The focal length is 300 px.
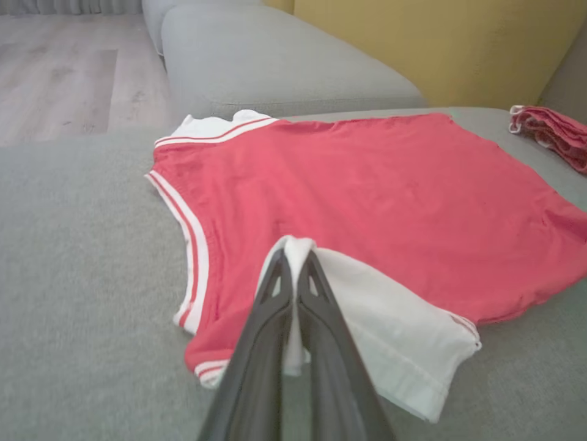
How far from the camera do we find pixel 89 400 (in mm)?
148

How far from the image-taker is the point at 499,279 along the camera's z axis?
0.769ft

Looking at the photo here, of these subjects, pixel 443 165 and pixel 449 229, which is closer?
pixel 449 229

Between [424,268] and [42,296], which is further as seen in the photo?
[424,268]

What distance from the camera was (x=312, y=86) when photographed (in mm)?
632

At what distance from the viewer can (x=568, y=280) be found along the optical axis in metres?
0.215

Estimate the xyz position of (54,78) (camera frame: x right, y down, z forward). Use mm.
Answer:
(-1203, -717, 1472)

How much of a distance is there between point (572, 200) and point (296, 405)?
390mm

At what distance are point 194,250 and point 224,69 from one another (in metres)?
0.552

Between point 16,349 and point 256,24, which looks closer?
point 16,349

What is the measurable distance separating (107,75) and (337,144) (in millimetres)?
1695

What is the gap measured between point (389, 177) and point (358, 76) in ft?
1.563

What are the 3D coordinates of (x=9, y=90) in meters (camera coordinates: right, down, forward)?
(-1.301, -0.599, 1.320)

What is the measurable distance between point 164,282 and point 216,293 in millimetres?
39

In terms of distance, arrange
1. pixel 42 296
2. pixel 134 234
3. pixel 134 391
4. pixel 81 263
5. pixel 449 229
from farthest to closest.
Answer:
1. pixel 449 229
2. pixel 134 234
3. pixel 81 263
4. pixel 42 296
5. pixel 134 391

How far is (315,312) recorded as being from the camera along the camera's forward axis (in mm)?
77

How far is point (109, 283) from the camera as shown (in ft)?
0.645

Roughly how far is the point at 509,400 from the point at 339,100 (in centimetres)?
58.7

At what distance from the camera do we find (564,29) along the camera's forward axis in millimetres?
661

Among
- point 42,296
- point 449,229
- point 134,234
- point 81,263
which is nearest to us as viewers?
point 42,296

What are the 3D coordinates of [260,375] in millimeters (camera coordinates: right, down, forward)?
(-7, 32, 60)

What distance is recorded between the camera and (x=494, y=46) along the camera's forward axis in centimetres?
65.0

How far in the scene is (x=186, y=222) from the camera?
0.238 meters
